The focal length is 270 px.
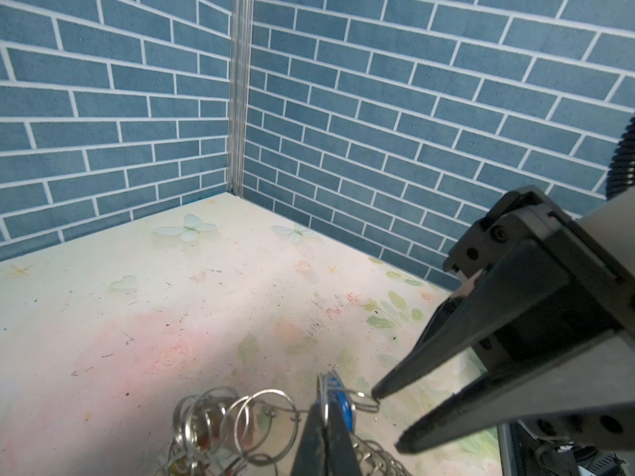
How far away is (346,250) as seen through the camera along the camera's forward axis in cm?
63.8

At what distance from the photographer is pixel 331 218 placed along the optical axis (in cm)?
73.2

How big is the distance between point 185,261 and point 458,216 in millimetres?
561

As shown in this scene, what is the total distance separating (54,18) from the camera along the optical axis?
1.293 feet

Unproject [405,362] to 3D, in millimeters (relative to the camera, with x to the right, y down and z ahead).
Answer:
(37, 49, 108)

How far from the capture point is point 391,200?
0.640 meters

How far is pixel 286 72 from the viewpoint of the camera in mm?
657

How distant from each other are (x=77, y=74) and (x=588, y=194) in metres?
0.863

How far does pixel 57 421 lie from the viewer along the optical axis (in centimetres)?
24.6

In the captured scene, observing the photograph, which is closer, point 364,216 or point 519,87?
point 519,87

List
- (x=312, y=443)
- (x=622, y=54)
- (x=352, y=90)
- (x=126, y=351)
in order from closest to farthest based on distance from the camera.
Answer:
(x=312, y=443)
(x=126, y=351)
(x=622, y=54)
(x=352, y=90)

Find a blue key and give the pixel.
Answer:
[345,407]

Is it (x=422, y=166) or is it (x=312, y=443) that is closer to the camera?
(x=312, y=443)

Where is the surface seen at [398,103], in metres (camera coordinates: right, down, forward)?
(0.167, -0.256, 0.569)

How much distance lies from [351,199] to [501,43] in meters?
0.379

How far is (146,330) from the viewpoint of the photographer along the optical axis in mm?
349

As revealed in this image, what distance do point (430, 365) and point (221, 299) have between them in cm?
37.9

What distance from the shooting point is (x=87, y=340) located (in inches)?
12.62
